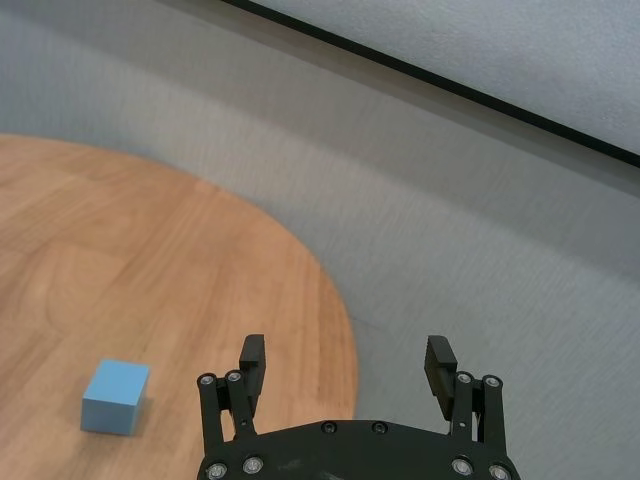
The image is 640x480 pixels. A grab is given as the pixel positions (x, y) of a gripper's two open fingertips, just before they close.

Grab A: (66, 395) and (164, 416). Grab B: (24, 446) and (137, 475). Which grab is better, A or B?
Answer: A

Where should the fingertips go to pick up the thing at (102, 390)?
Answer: [[72, 397], [158, 412]]

